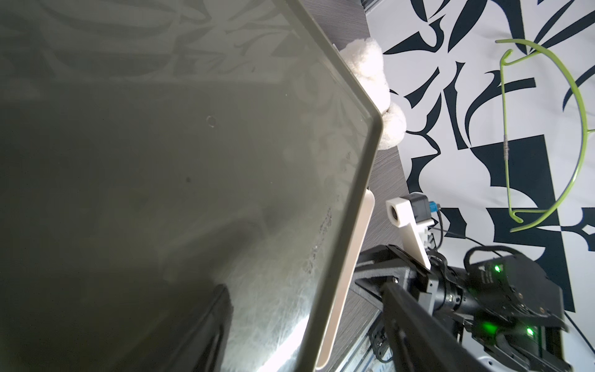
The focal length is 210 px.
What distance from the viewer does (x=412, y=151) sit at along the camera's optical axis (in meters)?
0.696

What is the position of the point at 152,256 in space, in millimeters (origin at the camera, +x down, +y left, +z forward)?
(28, 60, 82)

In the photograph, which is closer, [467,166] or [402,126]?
[402,126]

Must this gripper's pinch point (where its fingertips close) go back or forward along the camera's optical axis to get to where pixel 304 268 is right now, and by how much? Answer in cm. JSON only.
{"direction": "forward", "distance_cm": 3.3}

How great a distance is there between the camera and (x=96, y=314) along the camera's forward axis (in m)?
0.071

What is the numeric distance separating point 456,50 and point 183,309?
0.733 metres

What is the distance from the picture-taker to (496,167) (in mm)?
546

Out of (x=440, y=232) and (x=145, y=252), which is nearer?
(x=145, y=252)

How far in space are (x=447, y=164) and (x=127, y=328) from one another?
75.2cm

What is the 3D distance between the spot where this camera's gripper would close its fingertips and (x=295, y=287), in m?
0.030

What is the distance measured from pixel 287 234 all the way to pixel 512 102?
653 millimetres

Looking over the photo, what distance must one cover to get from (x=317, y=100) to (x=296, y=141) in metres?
0.036

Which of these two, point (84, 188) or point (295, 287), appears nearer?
point (84, 188)

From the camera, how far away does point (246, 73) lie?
116 millimetres

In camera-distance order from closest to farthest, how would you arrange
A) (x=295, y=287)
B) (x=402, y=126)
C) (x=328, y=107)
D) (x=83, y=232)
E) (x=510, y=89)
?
1. (x=83, y=232)
2. (x=295, y=287)
3. (x=328, y=107)
4. (x=402, y=126)
5. (x=510, y=89)

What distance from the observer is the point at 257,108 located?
0.118 m

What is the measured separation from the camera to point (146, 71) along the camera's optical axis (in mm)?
86

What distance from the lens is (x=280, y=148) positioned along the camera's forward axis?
0.126 metres

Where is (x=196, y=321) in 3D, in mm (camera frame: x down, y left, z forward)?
(46, 37, 72)

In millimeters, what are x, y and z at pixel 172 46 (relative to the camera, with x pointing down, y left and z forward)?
(-56, 59, 94)

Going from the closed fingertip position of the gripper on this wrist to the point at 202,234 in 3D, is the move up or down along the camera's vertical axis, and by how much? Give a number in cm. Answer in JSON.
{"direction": "up", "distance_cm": 2.7}

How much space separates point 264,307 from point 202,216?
0.056 m

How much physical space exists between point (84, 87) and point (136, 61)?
21 millimetres

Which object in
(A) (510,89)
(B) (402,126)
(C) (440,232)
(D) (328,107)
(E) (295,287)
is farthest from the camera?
(C) (440,232)

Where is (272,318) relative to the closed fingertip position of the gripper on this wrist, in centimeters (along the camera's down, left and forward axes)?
(2.0, 1.7, 1.7)

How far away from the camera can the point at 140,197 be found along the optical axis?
0.267 ft

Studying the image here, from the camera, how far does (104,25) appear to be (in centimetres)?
7.9
